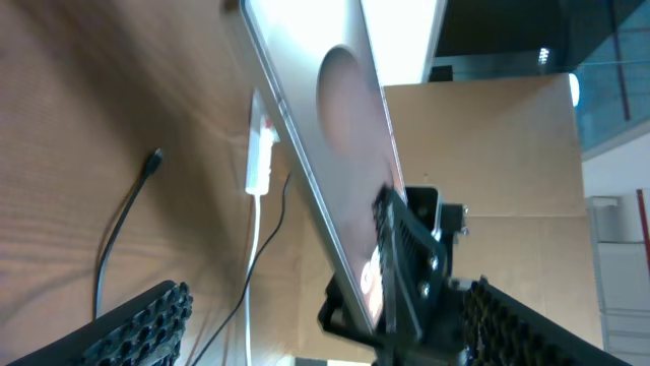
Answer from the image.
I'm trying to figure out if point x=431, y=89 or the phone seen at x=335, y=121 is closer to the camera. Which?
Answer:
the phone seen at x=335, y=121
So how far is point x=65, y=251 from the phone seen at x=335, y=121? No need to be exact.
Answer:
26 cm
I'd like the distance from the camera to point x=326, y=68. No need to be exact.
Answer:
13 cm
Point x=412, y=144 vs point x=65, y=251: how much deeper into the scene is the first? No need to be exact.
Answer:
72 cm
